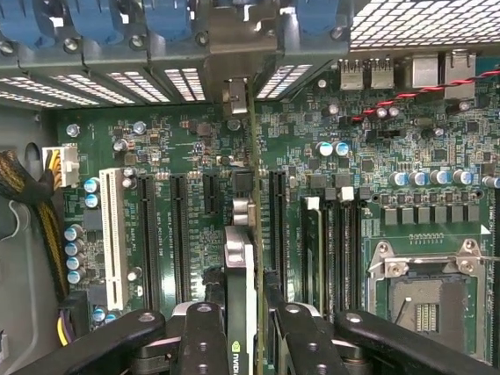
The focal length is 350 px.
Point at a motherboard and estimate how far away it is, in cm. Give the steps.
Location: (379, 207)
Edges: (64, 192), (496, 221)
Size in pixels = √((496 − 64)² + (221 − 192)²) = 433 px
Actual size ≈ 27.5 cm
Depth = focal length × actual size / size in pixels = 350 × 27.5 / 433 = 22.2 cm
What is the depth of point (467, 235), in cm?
21.9
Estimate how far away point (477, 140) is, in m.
0.216
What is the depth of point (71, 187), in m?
0.216
